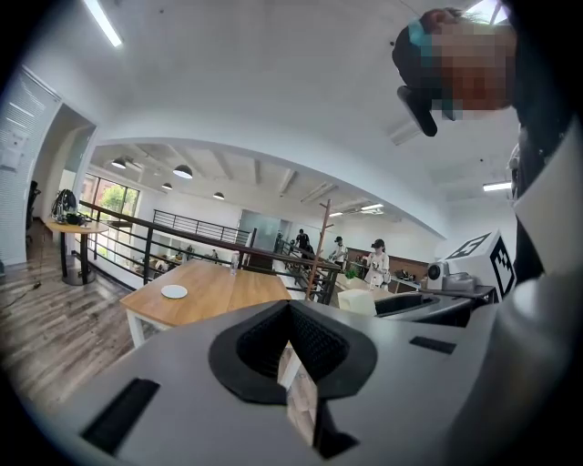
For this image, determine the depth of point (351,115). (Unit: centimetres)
175.7 cm
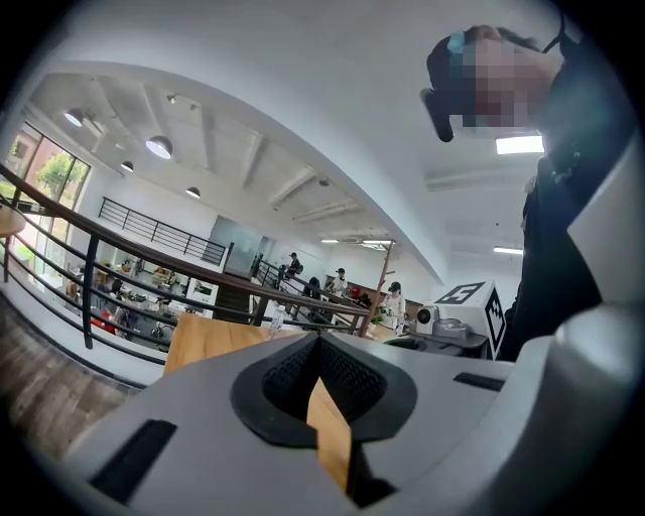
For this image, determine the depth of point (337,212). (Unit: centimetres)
466.1 cm
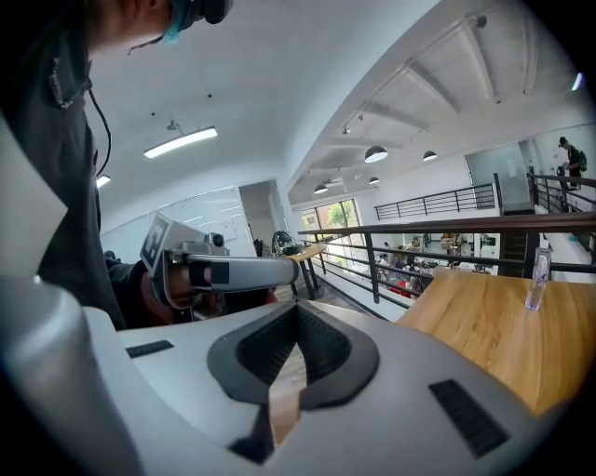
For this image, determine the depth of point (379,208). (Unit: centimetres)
736.2 cm
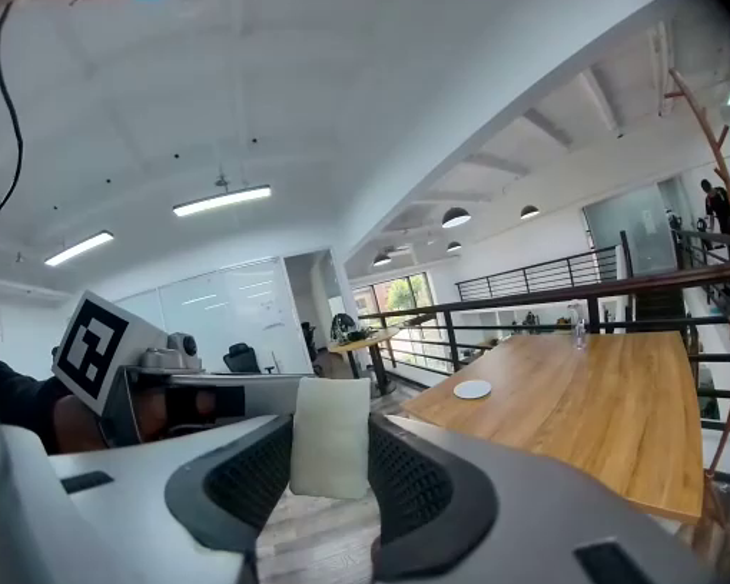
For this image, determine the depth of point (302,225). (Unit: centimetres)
369.2 cm
